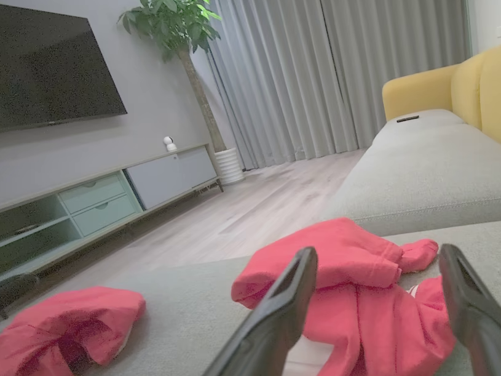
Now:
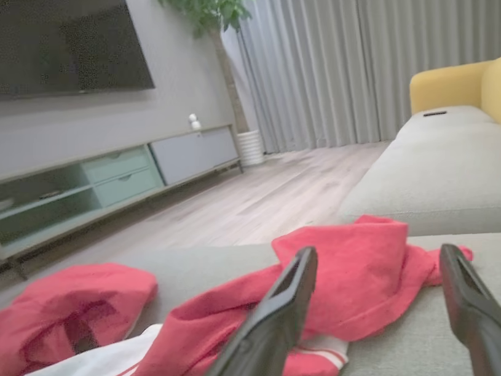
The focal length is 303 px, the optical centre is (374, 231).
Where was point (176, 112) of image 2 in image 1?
[150, 136]
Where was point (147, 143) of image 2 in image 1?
[123, 169]
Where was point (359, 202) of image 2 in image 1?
[338, 208]
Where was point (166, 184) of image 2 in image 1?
[145, 209]
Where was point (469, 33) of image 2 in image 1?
[436, 39]
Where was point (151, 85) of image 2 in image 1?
[123, 110]
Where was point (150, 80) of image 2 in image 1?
[121, 105]
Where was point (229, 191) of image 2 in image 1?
[210, 210]
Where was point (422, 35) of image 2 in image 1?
[390, 43]
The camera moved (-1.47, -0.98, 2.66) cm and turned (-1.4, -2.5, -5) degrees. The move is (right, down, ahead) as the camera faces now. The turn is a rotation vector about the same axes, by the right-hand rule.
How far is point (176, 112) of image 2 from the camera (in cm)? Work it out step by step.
In image 1: (150, 136)
Lens distortion: small
Corrected for the turn = (150, 136) rotated by (1.4, 2.5, 5) degrees = (177, 113)
Parallax in x = 177 - 176 = 1 px, too small to triangulate
Estimated depth ≈ 274.9 cm
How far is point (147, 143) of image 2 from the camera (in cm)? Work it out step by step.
In image 1: (123, 169)
Lens distortion: too large to triangulate
Estimated depth ≈ 208.4 cm
